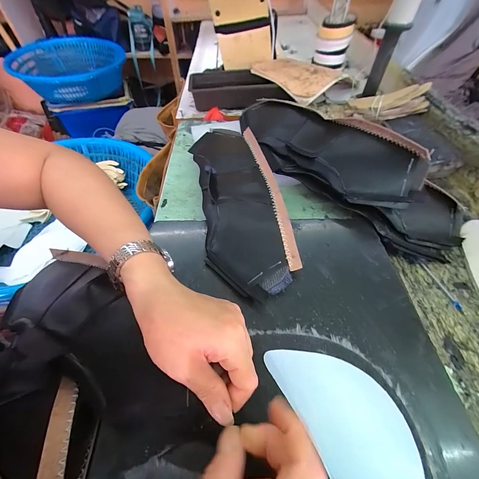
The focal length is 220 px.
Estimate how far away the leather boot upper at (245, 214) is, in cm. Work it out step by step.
Edge pixels: (218, 129), (263, 299)
Real span: about 26.0 cm
Span in the image = sqrt((263 - 218)^2 + (299 - 129)^2) = 176 px
Distance from the camera = focal length * real span / span in the image = 220 * 26.0 / 176 = 32.5 cm
